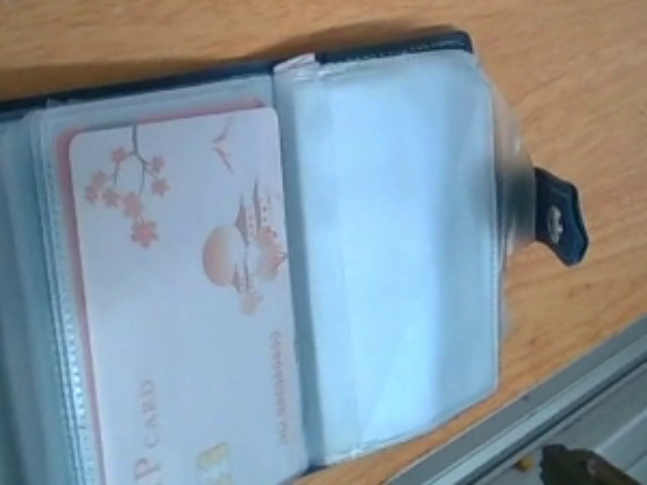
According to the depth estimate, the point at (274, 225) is 18.5cm from the camera.
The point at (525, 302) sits 27.8cm from the camera.
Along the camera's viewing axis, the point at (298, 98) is 18.5cm out.
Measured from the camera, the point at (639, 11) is 30.6cm away.
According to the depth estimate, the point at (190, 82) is 17.3cm from the camera.
